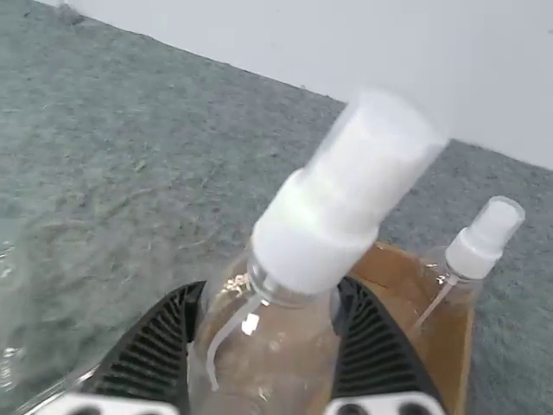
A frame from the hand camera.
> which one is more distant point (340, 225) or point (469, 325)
point (469, 325)
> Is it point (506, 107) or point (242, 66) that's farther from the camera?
point (242, 66)
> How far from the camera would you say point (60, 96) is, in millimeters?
416 millimeters
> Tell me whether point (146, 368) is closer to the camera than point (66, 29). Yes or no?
yes
